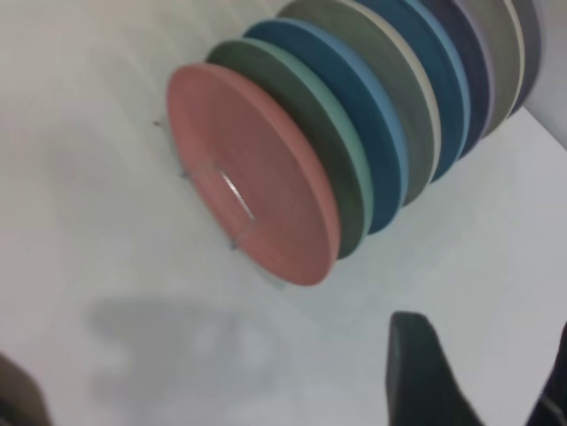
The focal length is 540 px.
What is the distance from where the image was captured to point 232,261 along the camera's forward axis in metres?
0.527

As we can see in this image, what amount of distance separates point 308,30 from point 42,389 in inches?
14.24

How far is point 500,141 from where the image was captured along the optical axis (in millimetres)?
653

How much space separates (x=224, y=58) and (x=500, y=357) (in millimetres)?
442

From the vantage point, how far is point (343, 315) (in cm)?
55.5

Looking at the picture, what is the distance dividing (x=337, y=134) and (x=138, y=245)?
0.773ft

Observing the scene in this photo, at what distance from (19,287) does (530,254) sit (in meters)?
0.547

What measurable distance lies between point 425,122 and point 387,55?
53 mm

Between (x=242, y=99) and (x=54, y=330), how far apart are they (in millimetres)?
264

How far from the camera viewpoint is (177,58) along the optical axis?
54.0 centimetres

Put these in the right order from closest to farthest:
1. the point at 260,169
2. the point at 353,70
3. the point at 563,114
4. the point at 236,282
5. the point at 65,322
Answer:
the point at 353,70 < the point at 260,169 < the point at 65,322 < the point at 236,282 < the point at 563,114

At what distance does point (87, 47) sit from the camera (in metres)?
0.513

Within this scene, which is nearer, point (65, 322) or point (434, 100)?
point (434, 100)

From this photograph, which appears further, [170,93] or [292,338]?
[292,338]

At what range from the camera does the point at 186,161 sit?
1.658 ft

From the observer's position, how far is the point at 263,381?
0.518 meters

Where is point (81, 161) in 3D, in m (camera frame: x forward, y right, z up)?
(0.497, -0.180, 0.051)

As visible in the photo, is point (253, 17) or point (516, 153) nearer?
point (253, 17)

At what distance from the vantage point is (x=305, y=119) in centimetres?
37.6

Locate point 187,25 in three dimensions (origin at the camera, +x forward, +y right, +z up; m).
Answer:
(0.548, -0.092, 0.194)

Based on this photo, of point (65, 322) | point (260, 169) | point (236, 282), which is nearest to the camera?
point (260, 169)

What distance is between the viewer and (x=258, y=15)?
22.60 inches

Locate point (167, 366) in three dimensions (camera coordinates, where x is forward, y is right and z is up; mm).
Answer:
(493, -101, -135)
